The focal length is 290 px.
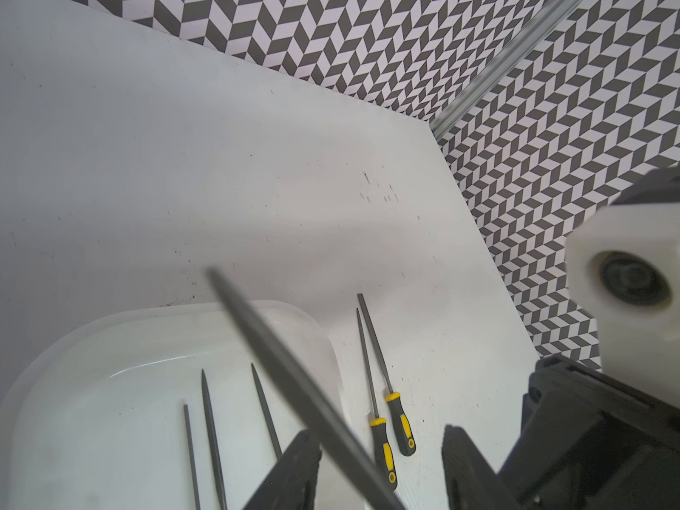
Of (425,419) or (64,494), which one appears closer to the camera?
(64,494)

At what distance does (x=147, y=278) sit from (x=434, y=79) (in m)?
0.655

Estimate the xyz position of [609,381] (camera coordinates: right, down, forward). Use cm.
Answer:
(11.2, 4.9, 10.7)

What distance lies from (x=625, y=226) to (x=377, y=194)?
0.421m

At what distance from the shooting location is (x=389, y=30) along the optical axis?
490 mm

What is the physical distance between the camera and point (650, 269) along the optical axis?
76 millimetres

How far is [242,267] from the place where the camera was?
0.294 m

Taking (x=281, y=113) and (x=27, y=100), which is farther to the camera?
(x=281, y=113)

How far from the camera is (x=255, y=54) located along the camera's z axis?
43.3 cm

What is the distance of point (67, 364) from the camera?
19.6 centimetres

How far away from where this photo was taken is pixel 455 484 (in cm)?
7.2

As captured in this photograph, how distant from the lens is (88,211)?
0.798 ft

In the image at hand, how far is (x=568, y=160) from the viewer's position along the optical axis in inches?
22.62

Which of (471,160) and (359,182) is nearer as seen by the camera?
(359,182)

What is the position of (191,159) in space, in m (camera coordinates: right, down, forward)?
(-0.153, -0.092, 0.316)

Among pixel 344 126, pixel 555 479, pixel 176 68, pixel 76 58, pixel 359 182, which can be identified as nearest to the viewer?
pixel 555 479

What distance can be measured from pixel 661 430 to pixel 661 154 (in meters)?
0.647

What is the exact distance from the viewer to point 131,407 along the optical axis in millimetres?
203

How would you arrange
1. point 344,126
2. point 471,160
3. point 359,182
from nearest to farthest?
point 359,182 → point 344,126 → point 471,160

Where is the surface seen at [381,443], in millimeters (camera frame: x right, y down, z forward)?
(44, 186, 290)

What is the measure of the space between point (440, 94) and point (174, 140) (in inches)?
24.19

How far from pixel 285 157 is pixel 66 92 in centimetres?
20.8

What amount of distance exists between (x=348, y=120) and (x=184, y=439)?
501 mm
